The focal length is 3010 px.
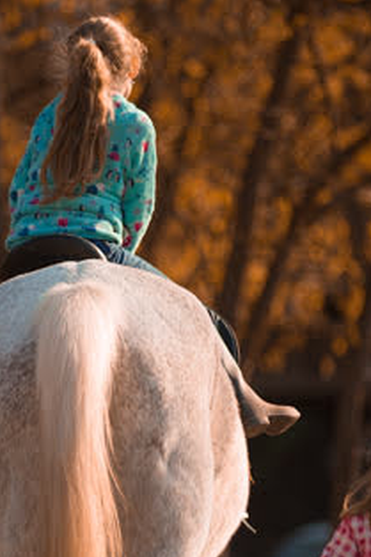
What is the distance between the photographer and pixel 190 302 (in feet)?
28.9

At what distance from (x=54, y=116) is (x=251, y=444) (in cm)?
4782

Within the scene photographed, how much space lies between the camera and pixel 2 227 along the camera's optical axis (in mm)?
15872

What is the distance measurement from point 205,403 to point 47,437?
89 cm

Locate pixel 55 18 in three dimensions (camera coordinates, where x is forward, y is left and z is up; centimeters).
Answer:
(2179, 94, 188)

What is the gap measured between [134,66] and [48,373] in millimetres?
2322

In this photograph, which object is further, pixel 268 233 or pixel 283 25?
pixel 268 233

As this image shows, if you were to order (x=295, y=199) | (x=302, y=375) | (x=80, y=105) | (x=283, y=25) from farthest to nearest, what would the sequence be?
(x=302, y=375) → (x=295, y=199) → (x=283, y=25) → (x=80, y=105)

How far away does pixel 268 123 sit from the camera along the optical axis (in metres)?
17.9

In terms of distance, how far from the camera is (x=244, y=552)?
59.4 metres

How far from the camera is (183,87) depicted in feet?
68.4

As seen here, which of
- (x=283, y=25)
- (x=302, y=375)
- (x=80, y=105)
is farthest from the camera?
(x=302, y=375)

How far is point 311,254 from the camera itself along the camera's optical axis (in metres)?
22.0

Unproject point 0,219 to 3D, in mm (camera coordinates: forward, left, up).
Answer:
(15826, 972, 313)

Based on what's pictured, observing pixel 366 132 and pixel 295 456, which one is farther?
pixel 295 456

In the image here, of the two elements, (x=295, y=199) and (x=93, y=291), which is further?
(x=295, y=199)

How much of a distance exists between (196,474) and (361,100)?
45.3 ft

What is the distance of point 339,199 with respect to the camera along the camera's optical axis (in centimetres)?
1739

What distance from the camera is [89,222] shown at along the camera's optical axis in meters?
9.51

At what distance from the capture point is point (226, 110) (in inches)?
835

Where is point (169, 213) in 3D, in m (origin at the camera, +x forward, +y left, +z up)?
(19.64, 0.10, 0.42)

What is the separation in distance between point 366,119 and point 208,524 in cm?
1224

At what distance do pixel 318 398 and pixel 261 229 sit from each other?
34.5m
